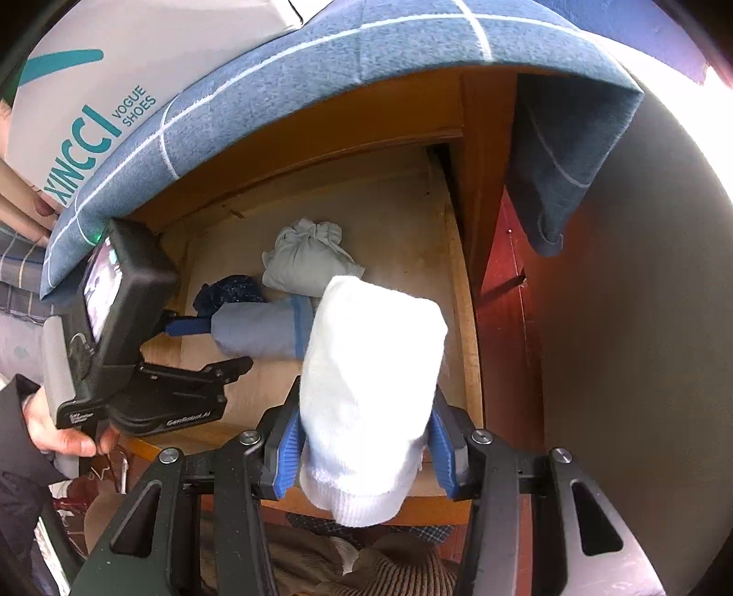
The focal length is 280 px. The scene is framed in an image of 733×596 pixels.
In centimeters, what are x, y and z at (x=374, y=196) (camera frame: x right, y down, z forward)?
(1.0, -12.8, 30.1)

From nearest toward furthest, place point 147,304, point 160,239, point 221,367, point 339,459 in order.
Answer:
1. point 339,459
2. point 147,304
3. point 221,367
4. point 160,239

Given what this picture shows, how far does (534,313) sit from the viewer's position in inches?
14.43

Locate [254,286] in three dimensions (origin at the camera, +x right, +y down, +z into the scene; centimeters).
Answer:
(-12.0, -2.6, 28.9)

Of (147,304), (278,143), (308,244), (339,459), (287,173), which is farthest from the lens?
(308,244)

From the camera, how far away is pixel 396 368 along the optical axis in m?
0.077

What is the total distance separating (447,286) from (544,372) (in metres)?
0.229

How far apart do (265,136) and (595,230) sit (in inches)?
9.66

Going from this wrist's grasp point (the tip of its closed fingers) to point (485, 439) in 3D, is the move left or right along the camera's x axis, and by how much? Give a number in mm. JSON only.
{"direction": "right", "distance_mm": 35}

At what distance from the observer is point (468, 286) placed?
0.579 ft

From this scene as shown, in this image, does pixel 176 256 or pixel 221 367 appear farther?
pixel 176 256

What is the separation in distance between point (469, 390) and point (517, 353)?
0.360 meters

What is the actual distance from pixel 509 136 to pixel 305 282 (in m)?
0.200

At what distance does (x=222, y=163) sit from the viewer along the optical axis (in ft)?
0.466

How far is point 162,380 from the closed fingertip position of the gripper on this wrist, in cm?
13.3

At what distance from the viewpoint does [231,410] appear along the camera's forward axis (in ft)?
0.907

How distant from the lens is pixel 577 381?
0.733ft

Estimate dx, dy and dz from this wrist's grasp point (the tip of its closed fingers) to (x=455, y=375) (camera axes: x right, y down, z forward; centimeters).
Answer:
(7.5, 1.8, 9.7)

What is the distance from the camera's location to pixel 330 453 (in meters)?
0.078

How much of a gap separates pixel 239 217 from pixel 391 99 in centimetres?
30.9

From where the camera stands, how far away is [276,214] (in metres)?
0.336

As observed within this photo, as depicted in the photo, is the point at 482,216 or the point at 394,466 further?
the point at 482,216

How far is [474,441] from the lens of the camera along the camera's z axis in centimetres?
7.4

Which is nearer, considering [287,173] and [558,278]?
[287,173]

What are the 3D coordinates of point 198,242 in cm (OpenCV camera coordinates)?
(-25.7, -10.4, 36.9)

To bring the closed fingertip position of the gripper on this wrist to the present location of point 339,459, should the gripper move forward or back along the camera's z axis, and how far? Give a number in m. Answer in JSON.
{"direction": "back", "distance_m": 0.052}

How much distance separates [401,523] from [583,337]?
23.5 centimetres
